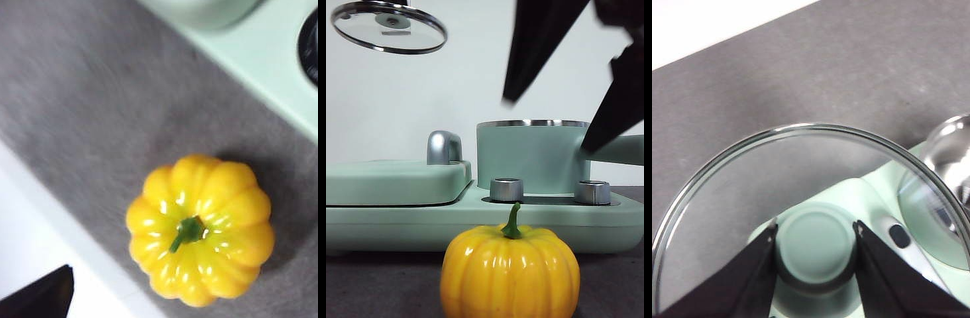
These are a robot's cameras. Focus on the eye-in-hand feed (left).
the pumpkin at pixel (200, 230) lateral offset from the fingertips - 0.3 cm left
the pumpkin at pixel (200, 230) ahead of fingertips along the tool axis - 6.8 cm
